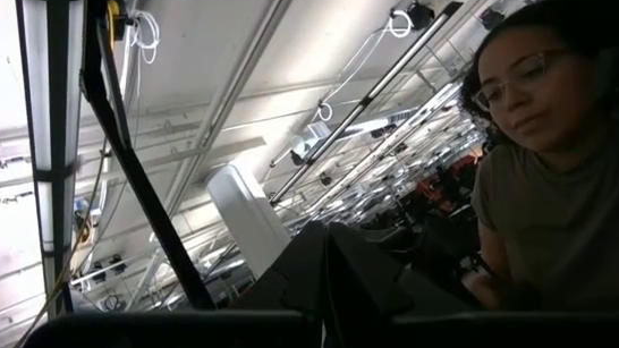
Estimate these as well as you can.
Quick one: depth of the point at (391, 266) in centimetres?
Roughly 7.6 centimeters
Depth reading at the point at (180, 260) in centimetres?
Roughly 84.5 centimeters
need distance the point at (425, 298) to the point at (180, 260)
Measure in centimetres.
Roughly 86.5 centimeters
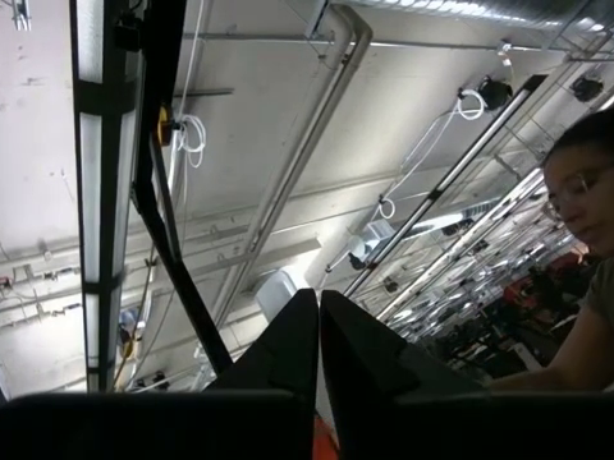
Quick one: depth of the point at (293, 367) in centimetres?
Roughly 6.4 centimeters
Depth reading at the point at (444, 380) in centimetres?
Roughly 6.2 centimeters
need distance the point at (211, 442) to the point at (293, 367)
Measure in centimetres.
Roughly 3.1 centimeters
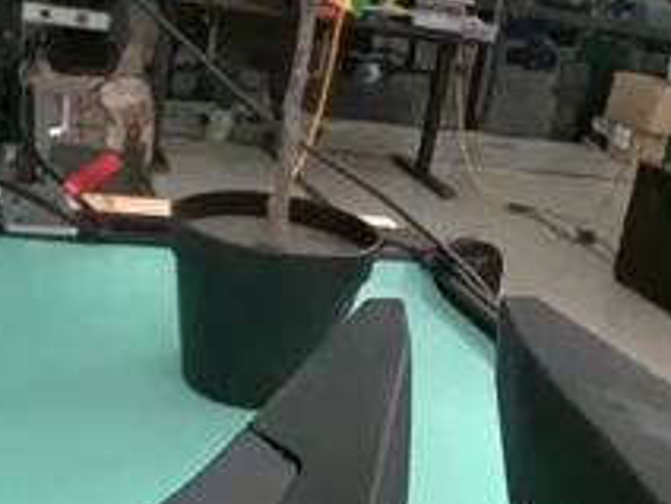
Quick one: depth of the point at (637, 112) in centimetres?
Roughly 493.0 centimeters
Depth reading at the point at (200, 483) in centimetres?
Roughly 6.9 centimeters
need distance the point at (669, 14) to the point at (311, 271)
Measure in centimetres.
Roughly 494.0 centimeters
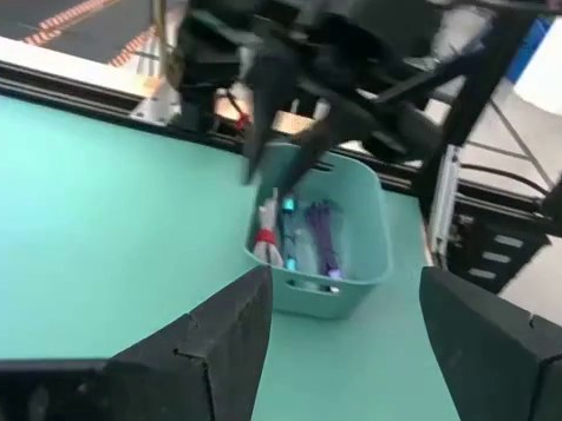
Quick one: depth of the point at (390, 195) in centimetres?
Roughly 63.4 centimeters
Depth reading at the point at (34, 232) in centimetres?
Roughly 42.5 centimeters
need distance the point at (27, 112) to the point at (390, 195)
Measure in centimetres.
Roughly 56.2 centimeters
